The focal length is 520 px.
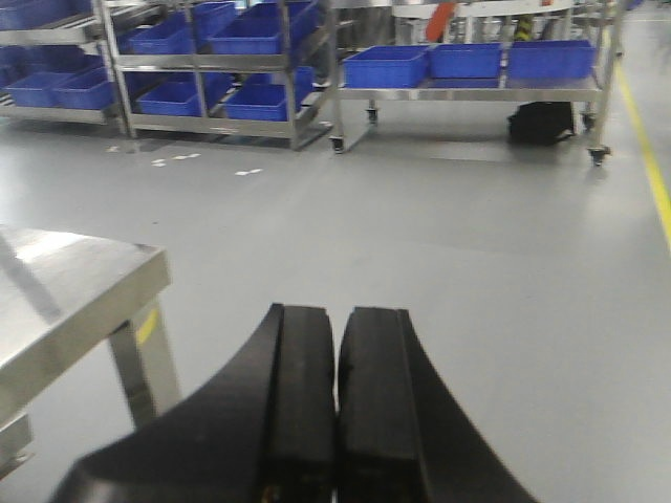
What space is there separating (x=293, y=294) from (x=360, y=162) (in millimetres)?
1334

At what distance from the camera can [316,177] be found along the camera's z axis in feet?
9.04

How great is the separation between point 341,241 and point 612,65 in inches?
61.54

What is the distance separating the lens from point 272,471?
0.07m

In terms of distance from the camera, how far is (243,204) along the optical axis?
249.7 centimetres

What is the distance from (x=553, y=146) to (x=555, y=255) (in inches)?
50.16

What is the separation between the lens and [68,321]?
39.7cm

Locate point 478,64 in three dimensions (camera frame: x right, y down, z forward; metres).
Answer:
(0.887, -0.934, 2.972)

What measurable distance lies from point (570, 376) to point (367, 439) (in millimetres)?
1447

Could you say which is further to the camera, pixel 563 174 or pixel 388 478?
pixel 563 174

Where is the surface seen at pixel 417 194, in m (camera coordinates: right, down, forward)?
(0.449, -0.161, 2.450)

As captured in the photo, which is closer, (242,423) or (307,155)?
(242,423)

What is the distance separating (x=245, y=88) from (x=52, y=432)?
2.57 metres

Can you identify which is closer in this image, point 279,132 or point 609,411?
point 609,411

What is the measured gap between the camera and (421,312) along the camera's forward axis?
1617 millimetres

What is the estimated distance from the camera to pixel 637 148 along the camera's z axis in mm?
2792

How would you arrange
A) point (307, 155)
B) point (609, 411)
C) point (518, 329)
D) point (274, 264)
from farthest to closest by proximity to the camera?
point (307, 155) > point (274, 264) > point (518, 329) > point (609, 411)

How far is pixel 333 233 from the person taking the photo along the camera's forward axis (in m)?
2.16

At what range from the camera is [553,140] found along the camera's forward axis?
2950 mm

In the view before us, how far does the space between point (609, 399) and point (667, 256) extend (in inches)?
31.92

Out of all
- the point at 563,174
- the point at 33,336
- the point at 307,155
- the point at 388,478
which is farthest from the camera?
the point at 307,155

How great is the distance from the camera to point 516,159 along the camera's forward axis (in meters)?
2.77

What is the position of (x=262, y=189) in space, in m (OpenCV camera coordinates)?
(-0.306, -0.201, 2.653)
